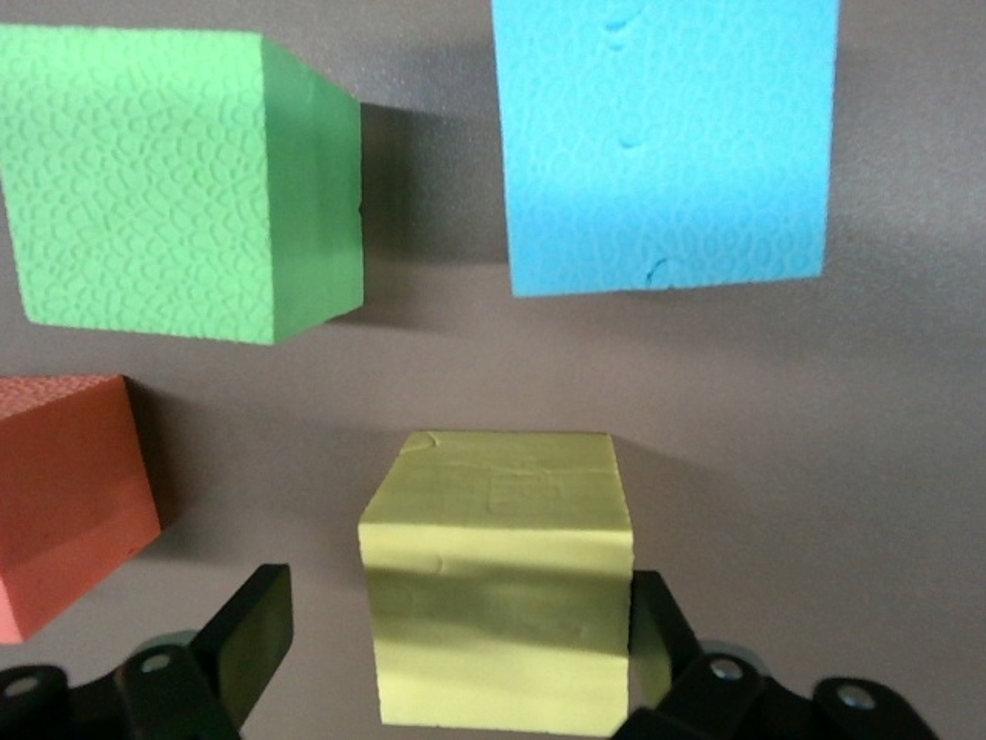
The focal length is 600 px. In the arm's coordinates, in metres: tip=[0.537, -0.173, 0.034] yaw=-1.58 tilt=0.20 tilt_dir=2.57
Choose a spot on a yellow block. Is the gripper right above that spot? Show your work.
Yellow block: at (501, 594)
Going straight down, the gripper lands at: (460, 602)
Gap right in the image ≈ 0.014 m
Gap up in the image ≈ 0.017 m
Image right, in the arm's axes = (cos(yaw), sin(yaw)) = (cos(-1.58), sin(-1.58)) = (-0.009, -1.000)
Image up, in the arm's axes = (-sin(yaw), cos(yaw)) = (1.000, -0.009)
Move = gap right * image right + gap up * image up = 0.014 * (-0.009, -1.000) + 0.017 * (1.000, -0.009) = (0.017, -0.014) m
New position = tip + move = (0.537, -0.173) + (0.017, -0.014) = (0.554, -0.187) m
Length of the move = sqrt(0.017^2 + (-0.014)^2) = 0.022 m
Lined up (within 0.02 m)? 0.022 >= 0.02, so no
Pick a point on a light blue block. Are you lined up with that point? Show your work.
Light blue block: at (663, 139)
Going straight down, the gripper lands at: (460, 602)
Gap right in the image ≈ 0.046 m
Gap up in the image ≈ 0.115 m
Image right, in the arm's axes = (cos(yaw), sin(yaw)) = (cos(-1.58), sin(-1.58)) = (-0.009, -1.000)
Image up, in the arm's axes = (-sin(yaw), cos(yaw)) = (1.000, -0.009)
Move = gap right * image right + gap up * image up = 0.046 * (-0.009, -1.000) + 0.115 * (1.000, -0.009) = (0.115, -0.047) m
New position = tip + move = (0.537, -0.173) + (0.115, -0.047) = (0.652, -0.220) m
Length of the move = sqrt(0.115^2 + (-0.047)^2) = 0.124 m
Lined up (within 0.02 m)? 0.124 >= 0.02, so no
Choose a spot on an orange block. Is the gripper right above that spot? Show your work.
Orange block: at (62, 494)
Going straight down, the gripper lands at: (460, 602)
Gap right in the image ≈ -0.121 m
Gap up in the image ≈ 0.026 m
Image right, in the arm's axes = (cos(yaw), sin(yaw)) = (cos(-1.58), sin(-1.58)) = (-0.009, -1.000)
Image up, in the arm's axes = (-sin(yaw), cos(yaw)) = (1.000, -0.009)
Move = gap right * image right + gap up * image up = -0.121 * (-0.009, -1.000) + 0.026 * (1.000, -0.009) = (0.027, 0.121) m
New position = tip + move = (0.537, -0.173) + (0.027, 0.121) = (0.564, -0.052) m
Length of the move = sqrt(0.027^2 + 0.121^2) = 0.124 m
Lined up (within 0.02 m)? 0.124 >= 0.02, so no
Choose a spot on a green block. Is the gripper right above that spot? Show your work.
Green block: at (170, 178)
Going straight down, the gripper lands at: (460, 602)
Gap right in the image ≈ -0.052 m
Gap up in the image ≈ 0.113 m
Image right, in the arm's axes = (cos(yaw), sin(yaw)) = (cos(-1.58), sin(-1.58)) = (-0.009, -1.000)
Image up, in the arm's axes = (-sin(yaw), cos(yaw)) = (1.000, -0.009)
Move = gap right * image right + gap up * image up = -0.052 * (-0.009, -1.000) + 0.113 * (1.000, -0.009) = (0.113, 0.051) m
New position = tip + move = (0.537, -0.173) + (0.113, 0.051) = (0.650, -0.122) m
Length of the move = sqrt(0.113^2 + 0.051^2) = 0.124 m
Lined up (within 0.02 m)? 0.124 >= 0.02, so no
